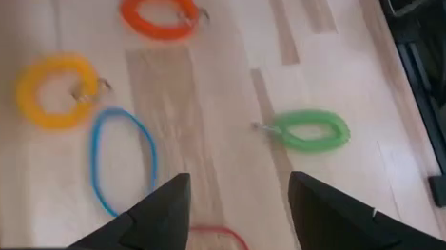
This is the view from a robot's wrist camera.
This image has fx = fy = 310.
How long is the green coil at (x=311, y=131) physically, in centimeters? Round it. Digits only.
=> 6
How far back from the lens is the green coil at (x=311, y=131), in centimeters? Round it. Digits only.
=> 23
